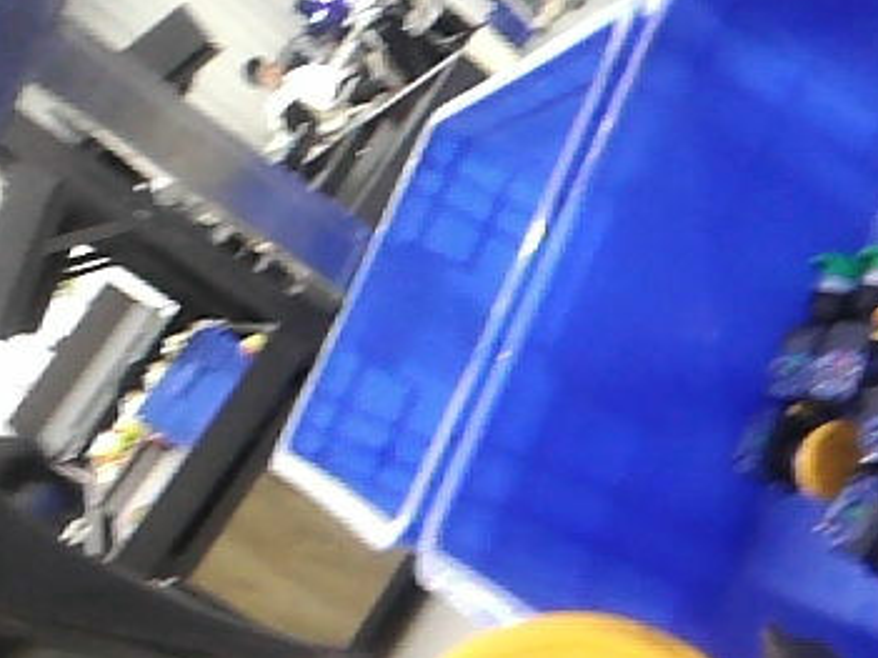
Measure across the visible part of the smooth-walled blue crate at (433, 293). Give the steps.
True size ≈ 32.6 cm
Opposite edges: (334, 508), (546, 49)
Size in the image = sqrt((546 - 334)^2 + (508 - 49)^2) = 506 px
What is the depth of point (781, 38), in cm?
63.3
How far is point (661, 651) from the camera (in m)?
0.105
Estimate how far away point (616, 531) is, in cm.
61.8
